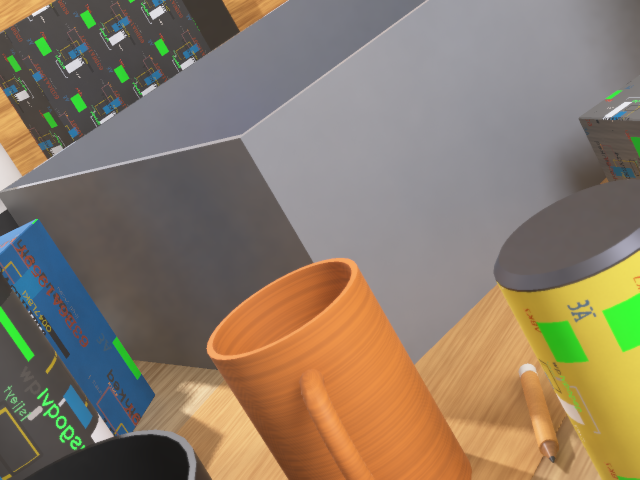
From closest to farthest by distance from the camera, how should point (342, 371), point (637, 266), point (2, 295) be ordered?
point (637, 266) → point (342, 371) → point (2, 295)

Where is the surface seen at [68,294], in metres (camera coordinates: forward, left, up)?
(0.776, 0.176, -0.038)

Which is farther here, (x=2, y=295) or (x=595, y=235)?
(x=2, y=295)

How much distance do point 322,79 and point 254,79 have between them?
1.469 feet

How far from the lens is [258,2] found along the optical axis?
3094 mm

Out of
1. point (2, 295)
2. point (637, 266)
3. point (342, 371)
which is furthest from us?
point (2, 295)

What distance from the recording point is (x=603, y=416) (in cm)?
42.0

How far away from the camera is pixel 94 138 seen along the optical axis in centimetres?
96.4

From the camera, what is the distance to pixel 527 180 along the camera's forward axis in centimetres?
70.7

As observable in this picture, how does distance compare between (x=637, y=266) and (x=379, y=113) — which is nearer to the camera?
(x=637, y=266)

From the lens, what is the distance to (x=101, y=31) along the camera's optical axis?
1.012 meters

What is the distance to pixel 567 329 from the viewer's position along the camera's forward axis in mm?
405

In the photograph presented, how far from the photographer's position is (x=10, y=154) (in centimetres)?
301.8

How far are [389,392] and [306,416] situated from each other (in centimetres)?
3.8

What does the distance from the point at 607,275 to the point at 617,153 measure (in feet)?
0.911

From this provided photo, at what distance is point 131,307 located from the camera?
85.3 centimetres

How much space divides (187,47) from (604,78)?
0.464m

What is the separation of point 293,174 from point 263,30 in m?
0.491

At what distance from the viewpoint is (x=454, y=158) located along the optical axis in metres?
0.673

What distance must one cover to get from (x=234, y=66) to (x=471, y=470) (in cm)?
61.2

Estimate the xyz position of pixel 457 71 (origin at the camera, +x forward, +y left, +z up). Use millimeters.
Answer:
(677, -84, 103)

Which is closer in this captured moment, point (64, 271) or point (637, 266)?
point (637, 266)

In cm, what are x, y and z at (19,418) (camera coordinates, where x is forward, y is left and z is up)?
(59.4, 16.1, -9.6)
